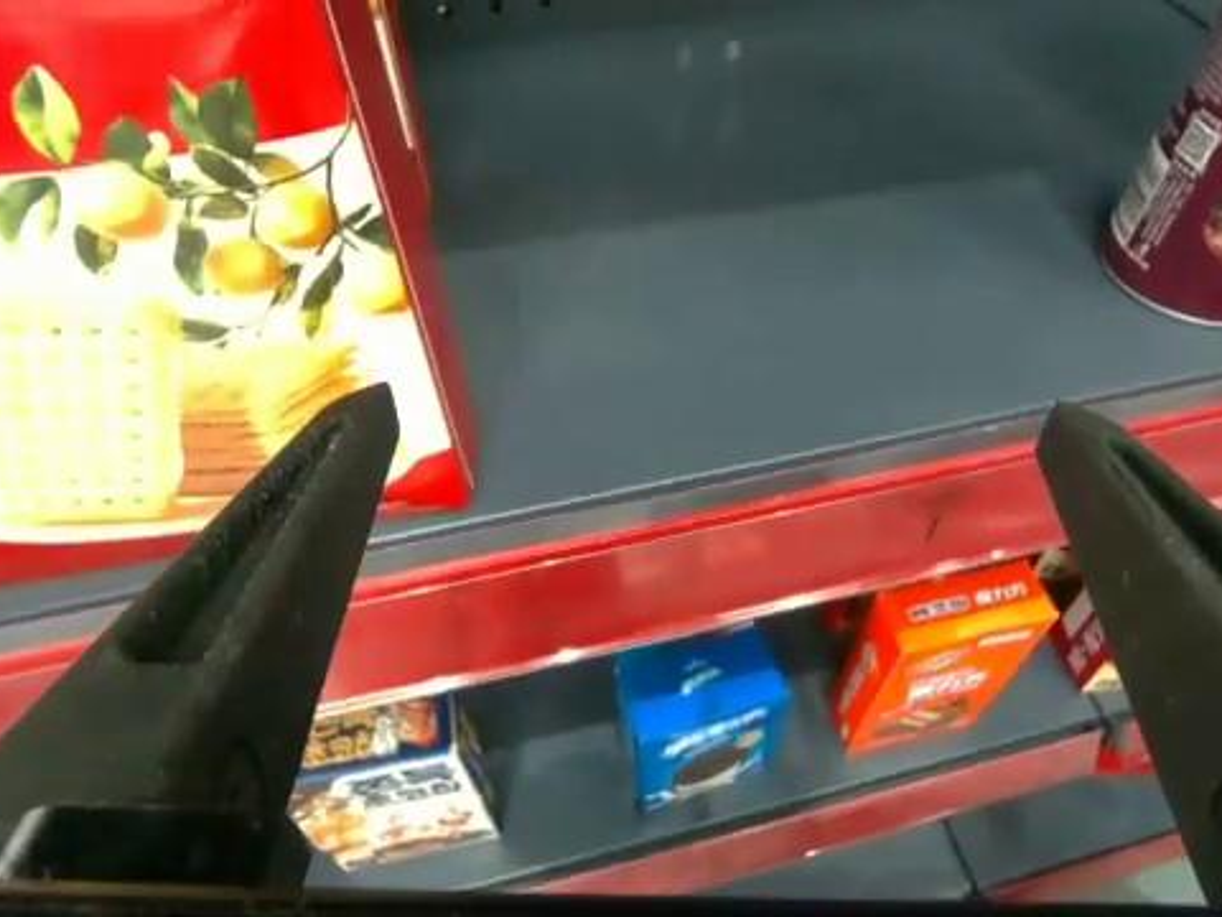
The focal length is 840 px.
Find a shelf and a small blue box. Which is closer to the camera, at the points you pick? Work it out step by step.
Shelf: at (805, 278), depth ~ 30.4 cm
Small blue box: at (703, 717), depth ~ 49.7 cm
Depths: 30.4 < 49.7
Closer to the camera: shelf
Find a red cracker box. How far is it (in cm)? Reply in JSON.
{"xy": [92, 278], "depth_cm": 16.3}
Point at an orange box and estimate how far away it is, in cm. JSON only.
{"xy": [945, 653], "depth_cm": 49.9}
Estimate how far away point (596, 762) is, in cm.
59.9
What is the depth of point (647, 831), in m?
0.573
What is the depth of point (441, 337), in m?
0.226
